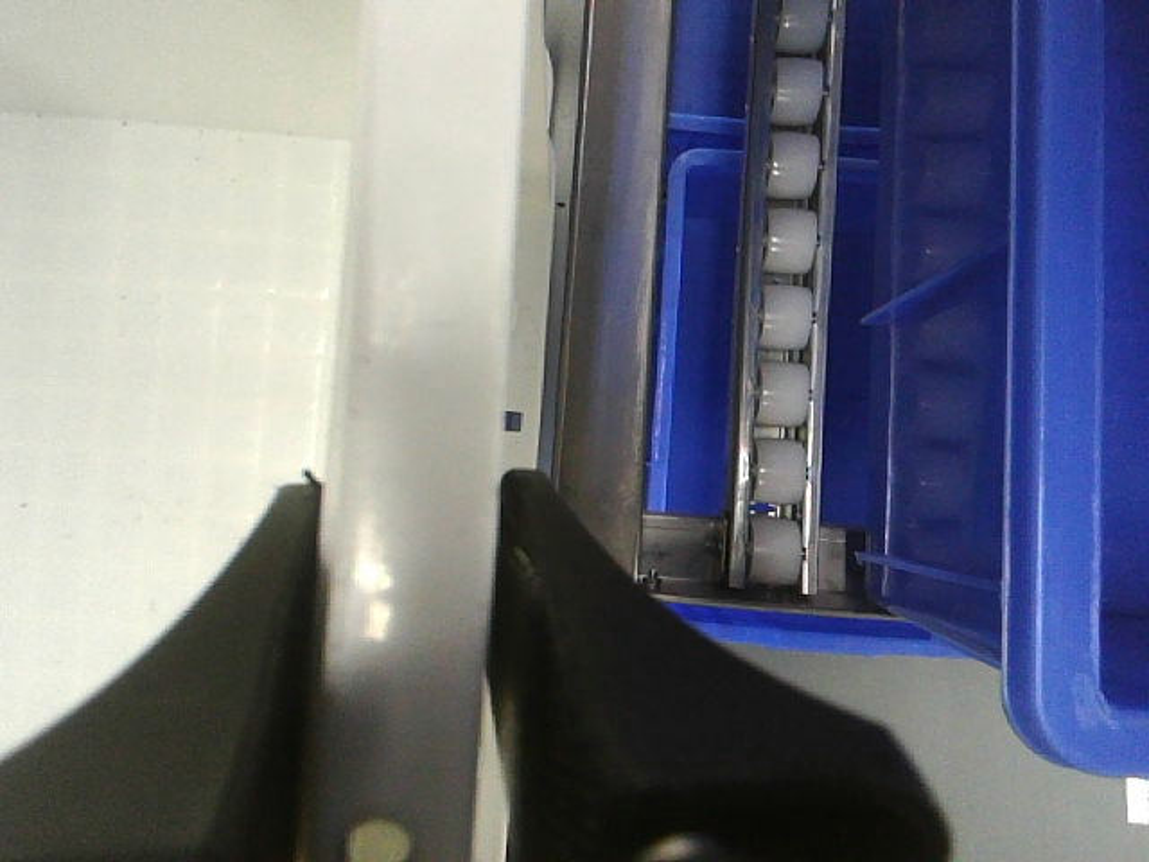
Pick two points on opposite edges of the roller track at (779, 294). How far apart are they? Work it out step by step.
Actual size ~ 3.9 cm
Opposite edges: (741, 293), (828, 297)
Apparent size = sqrt((828 - 741)**2 + (297 - 293)**2) = 87 px
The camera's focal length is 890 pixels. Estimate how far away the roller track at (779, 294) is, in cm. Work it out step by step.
Distance from the camera = focal length * actual size / apparent size = 890 * 3.9 / 87 = 39.9 cm
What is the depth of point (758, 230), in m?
0.407
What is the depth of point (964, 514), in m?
0.287
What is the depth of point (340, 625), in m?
0.092
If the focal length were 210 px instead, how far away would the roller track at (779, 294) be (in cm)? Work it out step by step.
Distance from the camera = focal length * actual size / apparent size = 210 * 3.9 / 87 = 9.4 cm
